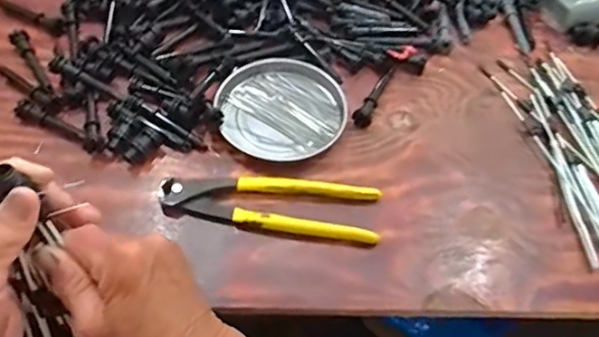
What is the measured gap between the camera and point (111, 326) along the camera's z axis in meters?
0.301

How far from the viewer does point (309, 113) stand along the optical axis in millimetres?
593

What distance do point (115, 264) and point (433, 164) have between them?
36.2 cm

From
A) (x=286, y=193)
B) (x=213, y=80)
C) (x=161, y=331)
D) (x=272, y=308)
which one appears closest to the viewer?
(x=161, y=331)

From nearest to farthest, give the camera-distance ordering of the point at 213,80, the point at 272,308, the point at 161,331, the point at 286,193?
the point at 161,331
the point at 272,308
the point at 286,193
the point at 213,80

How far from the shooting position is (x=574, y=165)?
1.860 ft

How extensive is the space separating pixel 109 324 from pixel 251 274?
0.200 metres

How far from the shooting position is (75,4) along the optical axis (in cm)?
65.1

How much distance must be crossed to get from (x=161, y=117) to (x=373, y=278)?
264 millimetres

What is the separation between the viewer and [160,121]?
56.1cm

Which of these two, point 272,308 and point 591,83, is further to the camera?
point 591,83

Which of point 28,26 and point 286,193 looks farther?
point 28,26

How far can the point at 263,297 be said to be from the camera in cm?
48.3

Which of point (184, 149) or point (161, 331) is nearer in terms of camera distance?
point (161, 331)

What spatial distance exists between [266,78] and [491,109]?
25.0cm

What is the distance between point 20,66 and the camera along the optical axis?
24.41 inches

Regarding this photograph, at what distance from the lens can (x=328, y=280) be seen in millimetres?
496

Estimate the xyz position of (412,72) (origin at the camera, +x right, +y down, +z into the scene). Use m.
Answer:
(0.130, -0.110, 0.638)

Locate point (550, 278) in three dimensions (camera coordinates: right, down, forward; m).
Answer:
(0.227, 0.100, 0.501)

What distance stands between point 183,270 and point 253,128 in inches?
10.37

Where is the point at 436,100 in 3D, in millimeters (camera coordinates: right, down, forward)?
(152, -76, 615)

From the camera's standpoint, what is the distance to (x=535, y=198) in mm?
547

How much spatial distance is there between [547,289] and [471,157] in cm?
15.0
